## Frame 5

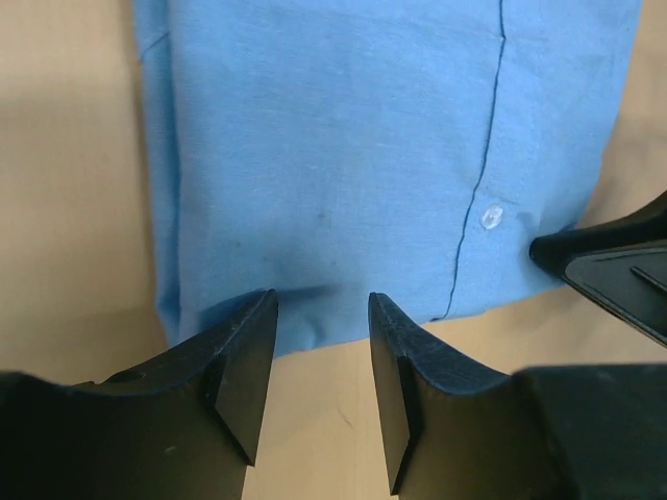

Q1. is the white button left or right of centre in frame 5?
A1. right

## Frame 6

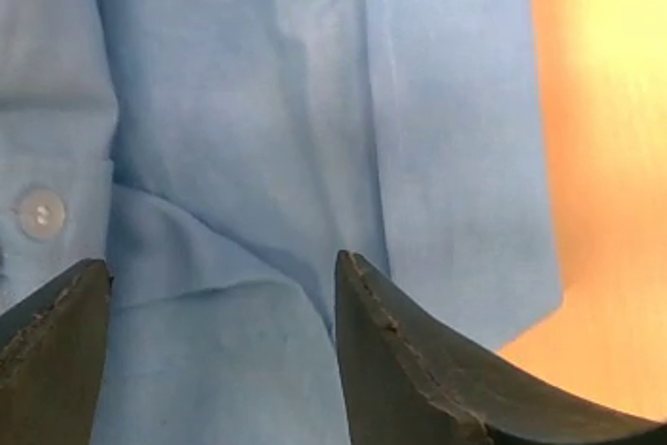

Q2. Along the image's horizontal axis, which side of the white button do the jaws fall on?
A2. right

